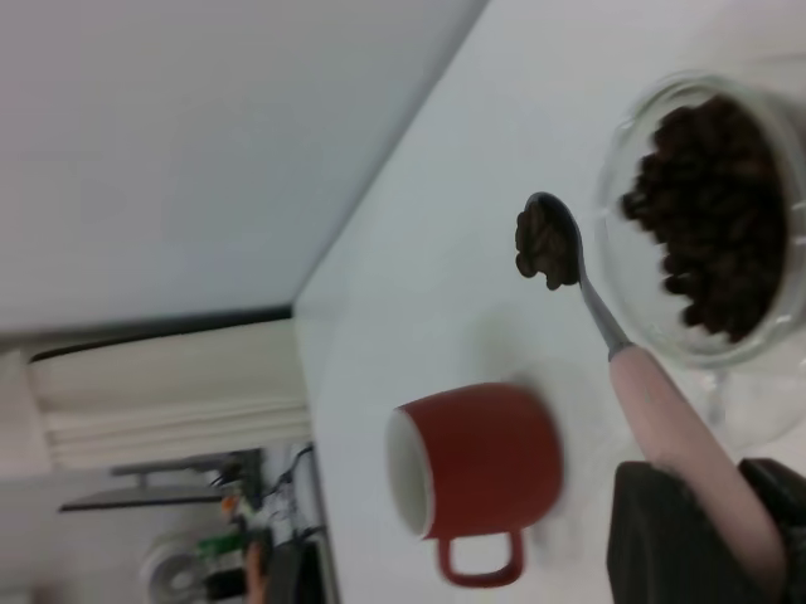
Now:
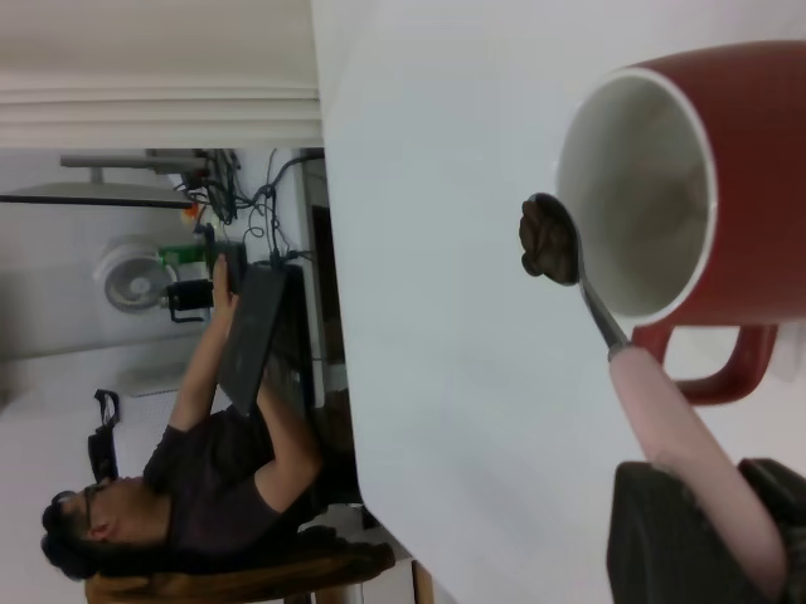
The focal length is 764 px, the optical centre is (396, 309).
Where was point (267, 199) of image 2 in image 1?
[286, 485]
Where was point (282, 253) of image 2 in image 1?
[300, 531]
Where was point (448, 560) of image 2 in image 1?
out of view
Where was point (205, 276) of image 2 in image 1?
[240, 563]
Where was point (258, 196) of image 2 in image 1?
[279, 484]
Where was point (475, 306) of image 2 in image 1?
[409, 552]
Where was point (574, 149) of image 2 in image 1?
[386, 447]
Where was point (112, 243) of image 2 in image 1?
[156, 542]
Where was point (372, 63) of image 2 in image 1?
[334, 381]
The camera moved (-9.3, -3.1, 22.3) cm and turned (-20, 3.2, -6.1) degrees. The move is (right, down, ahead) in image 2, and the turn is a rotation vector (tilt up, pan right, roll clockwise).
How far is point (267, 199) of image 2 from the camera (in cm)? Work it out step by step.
In image 1: (286, 485)
Lens distortion: small
Without the rotation = (286, 485) rotated by (20, -3.2, 6.1) degrees = (240, 201)
Parallax in x = 240 - 267 = -27 px
Pixels from centre = 240 - 396 = -156 px
Depth = (focal length * move right - pixels from centre * move ahead) / parallax = (764 * (-9.3) - (-156) * 22.3) / (-27) = (-7105.2 - (-3478.8)) / (-27) = -3626.4 / (-27) = 134.3 cm
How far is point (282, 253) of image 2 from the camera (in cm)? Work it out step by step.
In image 1: (300, 531)
Lens distortion: small
Without the rotation = (300, 531) rotated by (20, -3.2, 6.1) degrees = (252, 246)
Parallax in x = 252 - 282 = -30 px
Pixels from centre = 252 - 396 = -144 px
Depth = (focal length * move right - pixels from centre * move ahead) / parallax = (764 * (-9.3) - (-144) * 22.3) / (-30) = (-7105.2 - (-3211.2)) / (-30) = -3894 / (-30) = 129.8 cm
